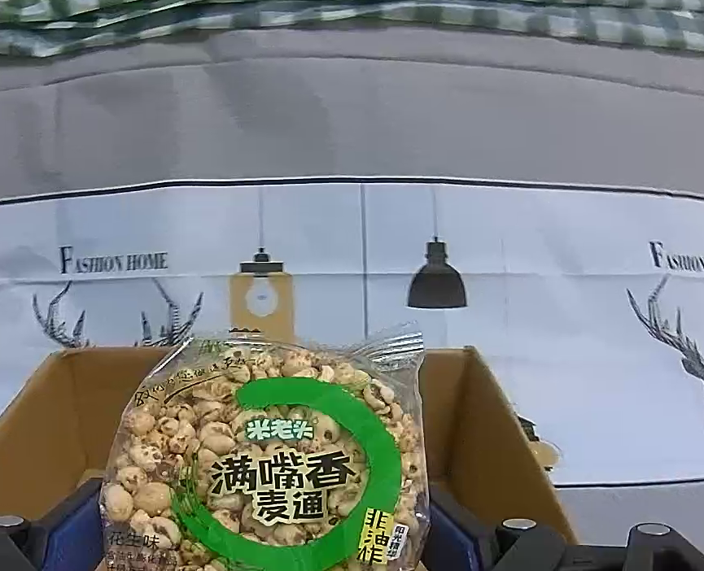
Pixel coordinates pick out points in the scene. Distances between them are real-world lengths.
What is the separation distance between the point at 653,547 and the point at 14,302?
25.24 inches

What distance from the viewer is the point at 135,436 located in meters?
0.129

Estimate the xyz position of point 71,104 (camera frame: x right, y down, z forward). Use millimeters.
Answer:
(-286, -197, 571)

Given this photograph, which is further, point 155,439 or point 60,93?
point 60,93

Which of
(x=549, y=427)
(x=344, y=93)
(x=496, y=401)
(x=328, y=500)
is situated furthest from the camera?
(x=344, y=93)

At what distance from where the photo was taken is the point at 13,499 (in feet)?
0.945

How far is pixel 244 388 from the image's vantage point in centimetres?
14.0

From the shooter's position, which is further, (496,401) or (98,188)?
(98,188)

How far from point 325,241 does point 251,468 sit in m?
0.468

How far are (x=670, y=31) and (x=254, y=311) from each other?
580mm

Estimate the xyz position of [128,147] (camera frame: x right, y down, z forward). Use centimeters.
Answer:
(-22.1, -14.4, 57.8)

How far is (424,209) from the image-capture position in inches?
23.18

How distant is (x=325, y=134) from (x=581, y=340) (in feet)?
1.050

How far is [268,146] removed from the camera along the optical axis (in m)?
0.584

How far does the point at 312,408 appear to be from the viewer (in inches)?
5.41

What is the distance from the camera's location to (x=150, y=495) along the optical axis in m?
0.117

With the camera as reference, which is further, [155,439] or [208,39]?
[208,39]

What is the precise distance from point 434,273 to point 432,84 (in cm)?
19.2

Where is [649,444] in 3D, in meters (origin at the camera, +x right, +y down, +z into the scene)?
(0.282, 0.139, 0.507)

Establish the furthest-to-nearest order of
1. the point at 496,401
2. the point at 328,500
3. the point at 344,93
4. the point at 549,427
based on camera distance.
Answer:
the point at 344,93, the point at 549,427, the point at 496,401, the point at 328,500

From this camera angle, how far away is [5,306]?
576mm

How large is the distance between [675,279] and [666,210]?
7.5 cm

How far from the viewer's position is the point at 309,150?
585mm
